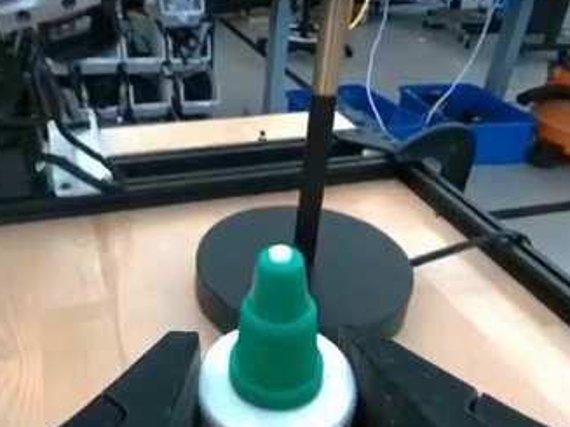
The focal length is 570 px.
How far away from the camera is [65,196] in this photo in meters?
0.45

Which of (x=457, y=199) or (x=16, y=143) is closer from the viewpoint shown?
(x=16, y=143)

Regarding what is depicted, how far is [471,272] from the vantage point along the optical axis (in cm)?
45.2

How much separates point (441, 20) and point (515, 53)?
1813 mm

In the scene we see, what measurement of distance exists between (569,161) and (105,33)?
2.82 m

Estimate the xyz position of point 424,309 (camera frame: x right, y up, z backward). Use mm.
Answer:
(96, -68, -409)

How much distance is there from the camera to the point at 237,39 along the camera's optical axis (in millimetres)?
3852

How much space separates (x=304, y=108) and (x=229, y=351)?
2.64 meters

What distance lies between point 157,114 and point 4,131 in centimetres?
174.3

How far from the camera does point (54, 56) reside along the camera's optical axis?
0.816ft

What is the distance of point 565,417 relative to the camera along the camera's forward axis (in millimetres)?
338

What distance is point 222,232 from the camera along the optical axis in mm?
417

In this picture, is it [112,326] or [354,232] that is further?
[354,232]

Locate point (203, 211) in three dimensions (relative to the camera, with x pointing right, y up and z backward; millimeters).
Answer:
(-73, 1, -493)

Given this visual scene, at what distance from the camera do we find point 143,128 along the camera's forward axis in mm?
622

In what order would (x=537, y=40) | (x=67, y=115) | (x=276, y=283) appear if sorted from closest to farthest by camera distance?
(x=276, y=283) < (x=67, y=115) < (x=537, y=40)

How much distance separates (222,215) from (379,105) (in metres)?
2.33

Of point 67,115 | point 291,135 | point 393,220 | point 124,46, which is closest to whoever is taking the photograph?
point 393,220

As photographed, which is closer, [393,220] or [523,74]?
[393,220]

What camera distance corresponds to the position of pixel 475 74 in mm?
3377

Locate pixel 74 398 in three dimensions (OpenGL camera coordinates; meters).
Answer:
(-0.121, -0.106, -0.305)

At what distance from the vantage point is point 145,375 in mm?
78

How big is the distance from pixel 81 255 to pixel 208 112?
1.85m
